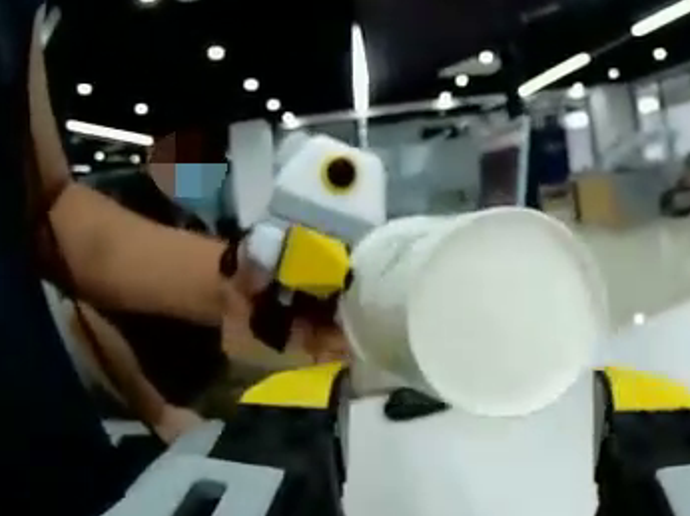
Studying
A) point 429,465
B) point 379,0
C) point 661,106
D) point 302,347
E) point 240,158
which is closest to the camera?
point 302,347

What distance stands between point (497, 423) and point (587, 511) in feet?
0.663

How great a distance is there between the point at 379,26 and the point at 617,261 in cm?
380.1

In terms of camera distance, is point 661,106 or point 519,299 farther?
point 661,106

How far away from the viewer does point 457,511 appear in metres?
0.367

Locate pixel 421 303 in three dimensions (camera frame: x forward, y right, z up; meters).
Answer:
(0.100, 0.018, -0.011)

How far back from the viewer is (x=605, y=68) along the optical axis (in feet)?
15.258

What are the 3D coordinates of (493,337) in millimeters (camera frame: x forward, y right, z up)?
(98, 35, -20)

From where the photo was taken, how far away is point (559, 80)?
5.225 metres

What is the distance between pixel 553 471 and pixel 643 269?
370.7 centimetres

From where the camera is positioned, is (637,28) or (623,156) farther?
(623,156)

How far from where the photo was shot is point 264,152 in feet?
22.566

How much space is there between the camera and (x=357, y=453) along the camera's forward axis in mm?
512

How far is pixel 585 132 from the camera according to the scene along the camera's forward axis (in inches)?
196.34

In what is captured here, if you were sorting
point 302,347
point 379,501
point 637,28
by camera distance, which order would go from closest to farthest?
point 302,347 → point 379,501 → point 637,28

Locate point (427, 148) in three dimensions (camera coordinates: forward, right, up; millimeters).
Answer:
(6203, 1241, 1669)

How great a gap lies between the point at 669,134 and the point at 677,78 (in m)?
0.813

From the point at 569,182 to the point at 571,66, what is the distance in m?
1.725

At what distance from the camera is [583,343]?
0.321 ft

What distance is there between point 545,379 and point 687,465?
0.154 feet

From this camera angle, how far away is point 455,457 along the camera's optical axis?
0.457 meters

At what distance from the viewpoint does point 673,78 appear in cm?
391.4

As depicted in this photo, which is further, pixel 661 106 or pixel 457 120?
pixel 457 120
